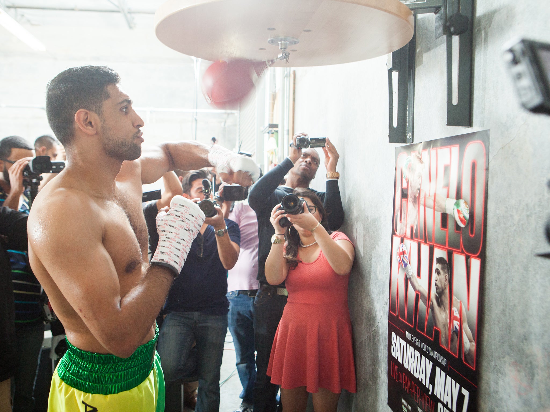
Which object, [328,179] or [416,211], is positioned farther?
[328,179]

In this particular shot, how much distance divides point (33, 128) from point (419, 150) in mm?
10746

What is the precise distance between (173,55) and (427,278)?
33.9ft

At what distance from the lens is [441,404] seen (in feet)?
4.30

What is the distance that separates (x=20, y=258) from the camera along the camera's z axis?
2377 mm

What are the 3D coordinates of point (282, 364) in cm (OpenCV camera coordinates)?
(4, 86, 211)

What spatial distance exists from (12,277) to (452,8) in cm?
248

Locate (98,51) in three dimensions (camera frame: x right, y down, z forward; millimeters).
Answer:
(-4416, -3871, 9734)

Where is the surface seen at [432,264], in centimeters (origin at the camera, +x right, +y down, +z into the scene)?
(55, 21, 137)

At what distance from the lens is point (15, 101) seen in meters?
9.70

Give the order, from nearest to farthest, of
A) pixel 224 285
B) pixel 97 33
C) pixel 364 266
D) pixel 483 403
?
1. pixel 483 403
2. pixel 364 266
3. pixel 224 285
4. pixel 97 33

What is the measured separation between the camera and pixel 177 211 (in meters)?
1.37

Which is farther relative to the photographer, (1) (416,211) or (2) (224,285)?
(2) (224,285)

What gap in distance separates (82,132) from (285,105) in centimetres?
312

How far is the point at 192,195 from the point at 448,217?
79.2 inches

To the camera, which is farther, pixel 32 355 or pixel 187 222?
pixel 32 355

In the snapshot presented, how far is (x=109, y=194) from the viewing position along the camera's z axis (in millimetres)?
1418

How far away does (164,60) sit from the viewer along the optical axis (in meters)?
10.2

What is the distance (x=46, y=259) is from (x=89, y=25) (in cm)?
1005

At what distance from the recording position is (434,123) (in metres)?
1.38

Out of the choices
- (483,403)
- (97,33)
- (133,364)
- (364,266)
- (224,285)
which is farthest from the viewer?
(97,33)

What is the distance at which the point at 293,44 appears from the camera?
46.1 inches

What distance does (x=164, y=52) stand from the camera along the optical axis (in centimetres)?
1012
